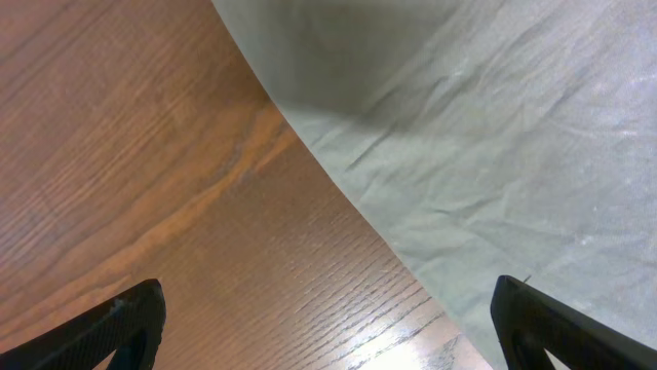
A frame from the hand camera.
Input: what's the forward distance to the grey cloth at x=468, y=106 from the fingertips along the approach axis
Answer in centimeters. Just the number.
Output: 14.0
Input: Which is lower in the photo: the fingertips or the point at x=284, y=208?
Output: the fingertips
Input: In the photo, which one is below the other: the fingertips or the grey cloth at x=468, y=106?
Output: the fingertips
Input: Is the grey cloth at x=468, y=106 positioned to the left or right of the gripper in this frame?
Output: right
